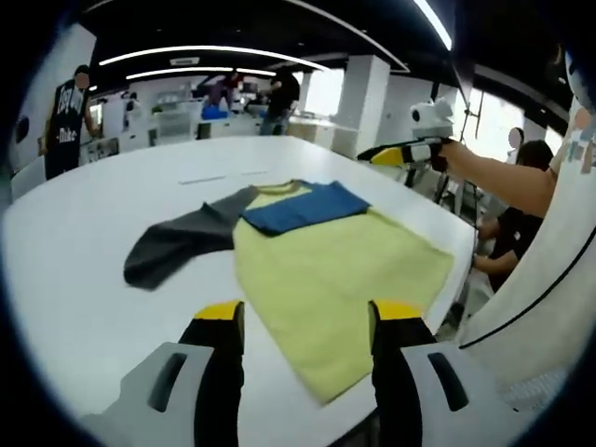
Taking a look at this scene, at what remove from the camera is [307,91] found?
5.252 meters

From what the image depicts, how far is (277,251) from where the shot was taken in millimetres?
292

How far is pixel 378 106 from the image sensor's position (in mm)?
3811

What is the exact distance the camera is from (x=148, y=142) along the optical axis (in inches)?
59.74

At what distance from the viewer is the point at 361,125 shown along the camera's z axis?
3.840 m

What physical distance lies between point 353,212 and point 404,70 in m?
5.247

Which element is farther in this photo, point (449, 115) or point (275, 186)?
point (275, 186)

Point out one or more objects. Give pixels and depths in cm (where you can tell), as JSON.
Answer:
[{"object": "yellow T-shirt", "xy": [340, 270], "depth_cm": 27.9}, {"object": "white table", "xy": [74, 279]}, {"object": "strip", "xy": [219, 177], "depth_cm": 49.6}]

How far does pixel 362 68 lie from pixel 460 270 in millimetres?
4640

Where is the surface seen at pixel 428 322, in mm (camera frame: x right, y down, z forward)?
(170, 141, 208)

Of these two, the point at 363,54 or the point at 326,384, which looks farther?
the point at 363,54

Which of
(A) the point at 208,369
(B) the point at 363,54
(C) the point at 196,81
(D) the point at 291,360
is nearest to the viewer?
(A) the point at 208,369

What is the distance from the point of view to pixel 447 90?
115.47 inches

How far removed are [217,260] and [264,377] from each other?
0.562ft

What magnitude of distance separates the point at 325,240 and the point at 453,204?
7.014 ft

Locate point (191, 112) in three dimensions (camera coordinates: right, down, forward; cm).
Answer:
(-125.9, -119.1, 167.3)

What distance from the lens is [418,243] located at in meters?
0.370

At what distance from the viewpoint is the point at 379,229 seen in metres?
0.391
